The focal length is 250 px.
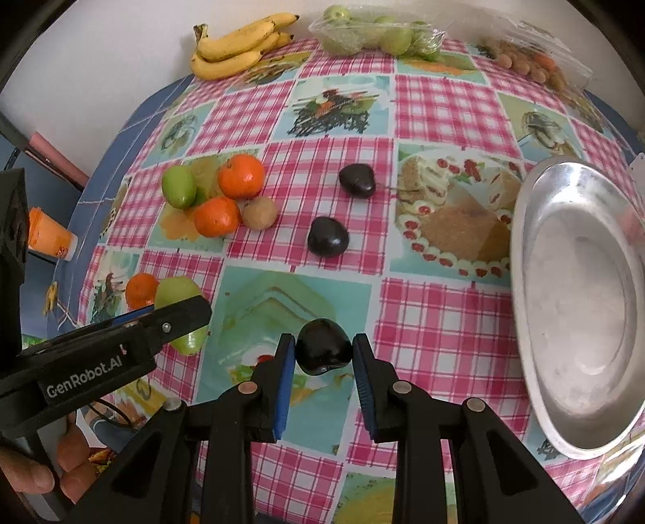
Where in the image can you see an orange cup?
(48, 234)

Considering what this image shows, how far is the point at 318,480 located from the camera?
0.375ft

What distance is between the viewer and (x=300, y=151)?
0.685 ft

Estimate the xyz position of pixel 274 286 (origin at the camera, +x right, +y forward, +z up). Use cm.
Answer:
(-3.4, 17.0, -1.7)

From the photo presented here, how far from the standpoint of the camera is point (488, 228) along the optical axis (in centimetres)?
14.8

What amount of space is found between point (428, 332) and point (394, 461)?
85 mm

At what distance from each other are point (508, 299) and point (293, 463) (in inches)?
7.02

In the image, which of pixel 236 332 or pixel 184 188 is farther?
pixel 184 188

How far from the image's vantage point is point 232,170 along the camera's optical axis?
178 mm

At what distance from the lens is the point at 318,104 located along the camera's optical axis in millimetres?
231

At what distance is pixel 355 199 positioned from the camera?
0.180m

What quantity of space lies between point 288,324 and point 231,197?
0.368 feet

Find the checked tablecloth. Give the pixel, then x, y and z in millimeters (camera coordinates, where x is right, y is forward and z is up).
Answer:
[443, 100], at (125, 196, 170)

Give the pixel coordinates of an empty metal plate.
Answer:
(581,306)

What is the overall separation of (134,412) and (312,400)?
195 millimetres

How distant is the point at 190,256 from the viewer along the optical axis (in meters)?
0.201

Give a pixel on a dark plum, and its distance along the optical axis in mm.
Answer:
(324,345), 110 mm

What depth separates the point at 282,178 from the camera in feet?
0.667

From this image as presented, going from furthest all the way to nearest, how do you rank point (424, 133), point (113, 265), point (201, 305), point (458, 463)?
1. point (113, 265)
2. point (424, 133)
3. point (201, 305)
4. point (458, 463)

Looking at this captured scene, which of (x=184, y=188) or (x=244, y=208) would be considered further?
(x=184, y=188)

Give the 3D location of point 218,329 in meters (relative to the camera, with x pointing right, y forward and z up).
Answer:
(-0.077, 0.169, -0.050)
